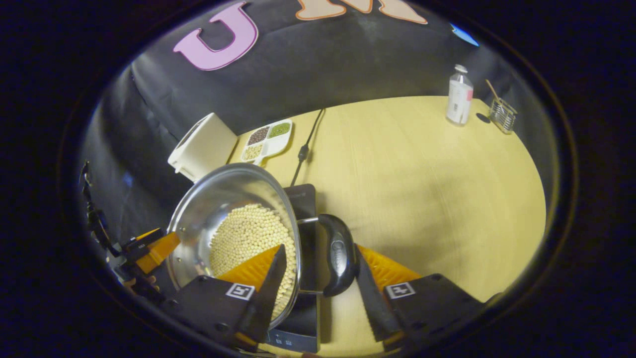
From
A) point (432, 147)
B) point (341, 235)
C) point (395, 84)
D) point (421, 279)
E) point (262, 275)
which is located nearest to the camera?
point (421, 279)

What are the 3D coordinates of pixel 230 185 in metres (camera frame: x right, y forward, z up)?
(-0.142, 0.230, -0.006)

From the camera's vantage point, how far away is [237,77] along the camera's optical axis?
31.9cm

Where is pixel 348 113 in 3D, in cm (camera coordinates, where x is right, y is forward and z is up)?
(8.3, 41.7, 22.4)

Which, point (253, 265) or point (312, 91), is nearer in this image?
point (253, 265)

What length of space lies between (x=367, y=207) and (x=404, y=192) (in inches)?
2.76

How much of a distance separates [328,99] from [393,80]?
0.707ft

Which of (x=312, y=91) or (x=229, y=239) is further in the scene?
(x=312, y=91)

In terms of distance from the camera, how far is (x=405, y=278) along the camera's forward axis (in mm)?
78

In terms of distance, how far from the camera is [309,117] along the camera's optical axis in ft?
1.511

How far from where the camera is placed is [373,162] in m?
0.301

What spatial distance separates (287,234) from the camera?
19.4 centimetres

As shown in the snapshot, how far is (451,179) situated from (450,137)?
0.436 ft

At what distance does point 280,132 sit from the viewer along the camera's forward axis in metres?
0.428

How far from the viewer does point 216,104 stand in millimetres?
380

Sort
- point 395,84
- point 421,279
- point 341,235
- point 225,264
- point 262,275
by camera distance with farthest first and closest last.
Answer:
point 395,84 > point 225,264 > point 341,235 > point 262,275 > point 421,279

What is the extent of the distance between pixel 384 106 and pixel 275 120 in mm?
356

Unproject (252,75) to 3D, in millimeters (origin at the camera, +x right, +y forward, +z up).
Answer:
(-187, 326, 342)

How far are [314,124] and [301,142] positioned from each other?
0.071m

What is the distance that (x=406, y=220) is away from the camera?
22.0cm

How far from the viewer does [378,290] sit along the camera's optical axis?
0.232ft

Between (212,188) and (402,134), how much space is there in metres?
0.405

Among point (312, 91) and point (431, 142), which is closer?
point (431, 142)
